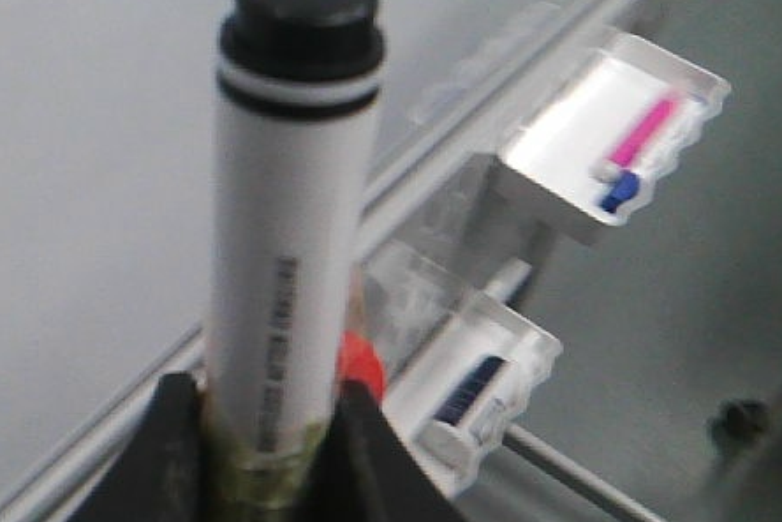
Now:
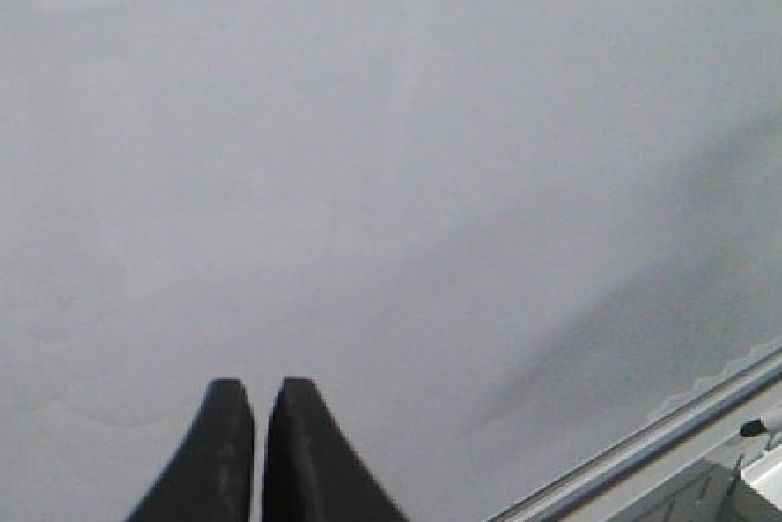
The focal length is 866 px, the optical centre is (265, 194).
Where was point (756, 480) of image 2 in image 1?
[510, 157]
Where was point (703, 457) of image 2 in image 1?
[466, 149]
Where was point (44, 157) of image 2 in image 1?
out of view
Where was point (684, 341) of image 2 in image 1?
[444, 27]
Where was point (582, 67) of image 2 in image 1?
out of view
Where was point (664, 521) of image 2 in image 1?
[428, 220]
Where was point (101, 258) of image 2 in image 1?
out of view
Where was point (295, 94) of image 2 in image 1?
out of view
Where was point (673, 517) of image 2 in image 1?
[436, 214]
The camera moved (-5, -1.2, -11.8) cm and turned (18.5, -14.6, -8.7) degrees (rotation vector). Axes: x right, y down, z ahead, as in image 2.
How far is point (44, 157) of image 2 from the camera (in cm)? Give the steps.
Same point in image 1: out of view, so can't triangulate
Depth by eye ≈ 18.8 cm
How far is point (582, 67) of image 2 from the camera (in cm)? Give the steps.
Same point in image 1: out of view, so can't triangulate
Depth by eye ≈ 28.9 cm
